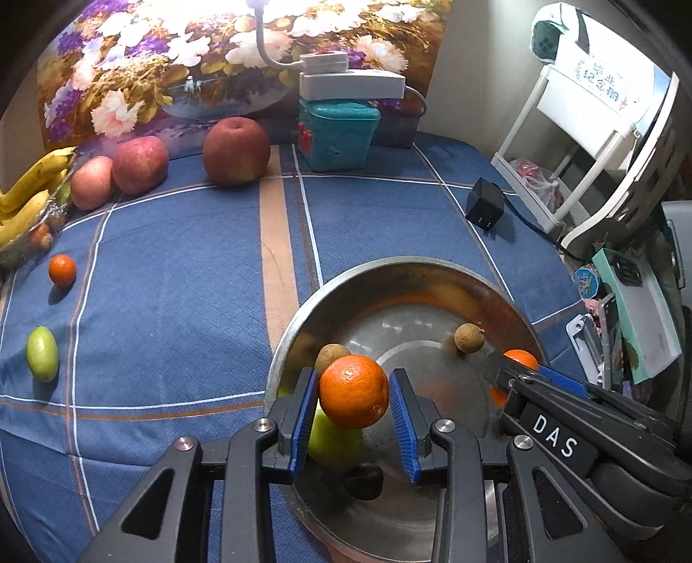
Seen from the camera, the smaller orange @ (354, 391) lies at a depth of eleven centimetres.
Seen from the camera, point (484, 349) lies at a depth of twenty-two centimetres.
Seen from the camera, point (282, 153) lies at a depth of thirty centimetres.
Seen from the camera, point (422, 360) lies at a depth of twenty centimetres.
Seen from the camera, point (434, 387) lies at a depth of nineteen centimetres.
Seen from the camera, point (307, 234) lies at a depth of twenty-three centimetres.
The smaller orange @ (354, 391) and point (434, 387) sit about eleven centimetres from each other.
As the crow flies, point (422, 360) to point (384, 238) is twelve centimetres.
